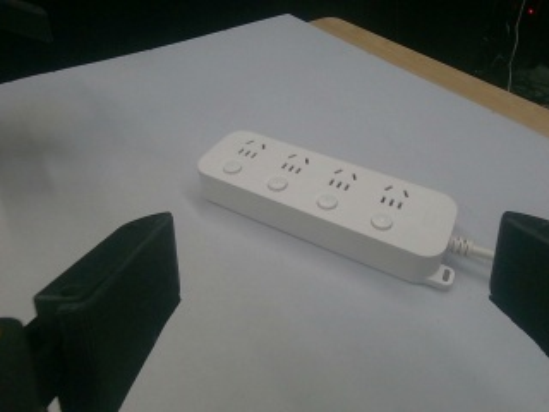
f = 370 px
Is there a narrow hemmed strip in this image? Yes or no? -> No
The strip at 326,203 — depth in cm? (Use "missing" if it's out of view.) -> About 26.8 centimeters.
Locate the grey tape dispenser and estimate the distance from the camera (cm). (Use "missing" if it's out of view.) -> missing
